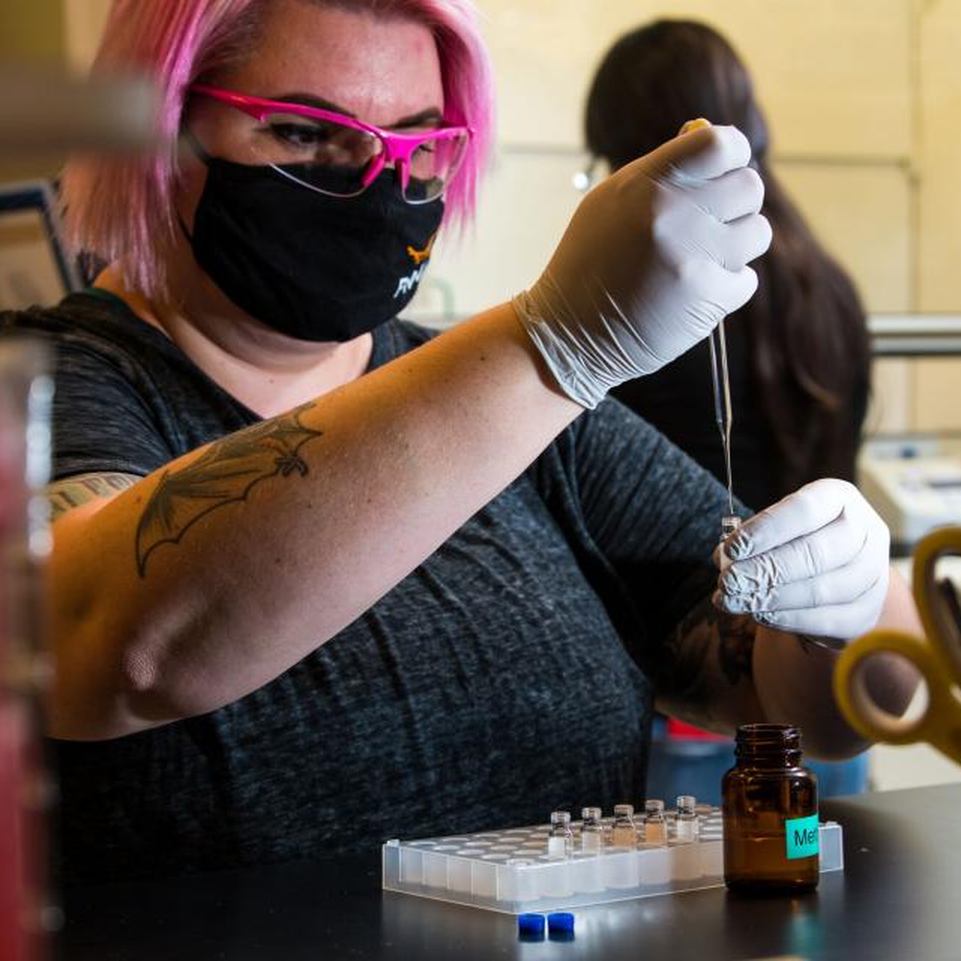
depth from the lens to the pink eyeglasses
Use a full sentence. The estimated depth of the pink eyeglasses from the camera is 117.0 cm.
